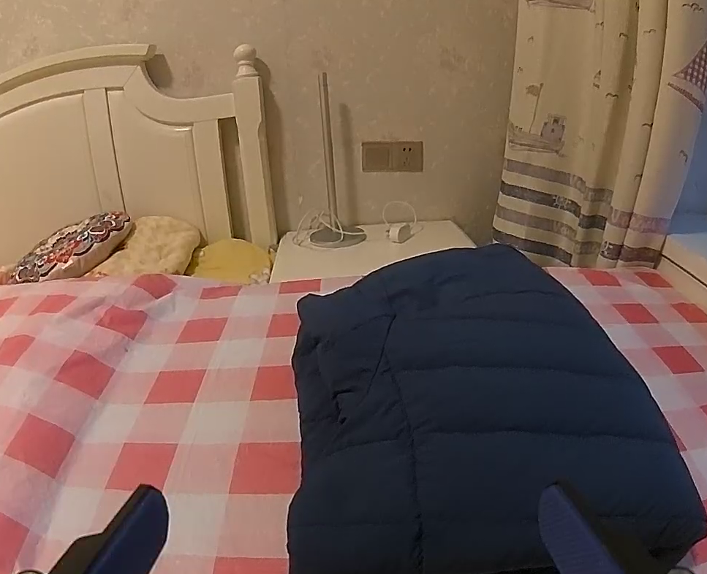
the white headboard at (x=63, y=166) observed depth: 113 cm.
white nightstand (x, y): (x=377, y=242)
